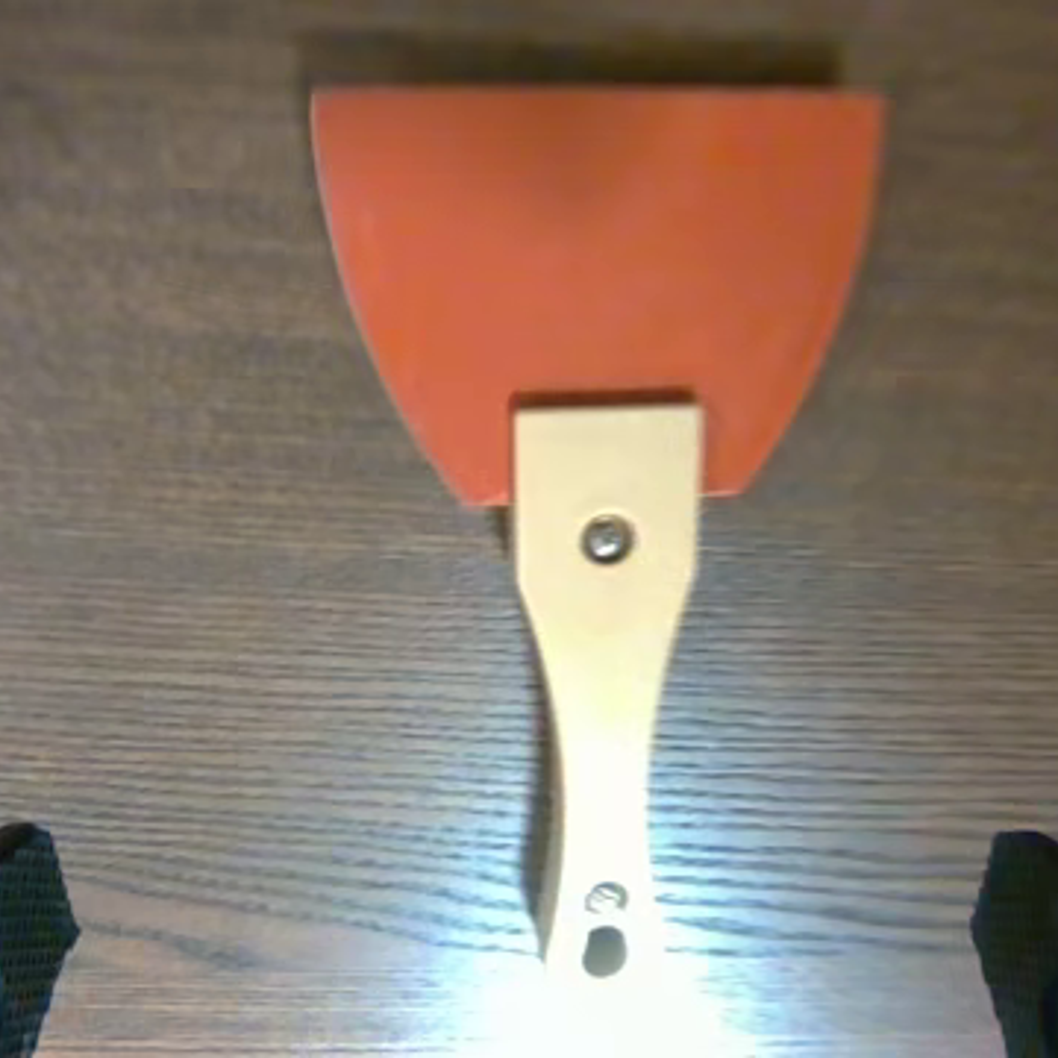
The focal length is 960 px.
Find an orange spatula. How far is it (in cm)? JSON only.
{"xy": [601, 236], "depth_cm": 17.1}
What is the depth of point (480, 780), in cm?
20.1
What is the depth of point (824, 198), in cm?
17.3
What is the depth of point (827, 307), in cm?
17.7
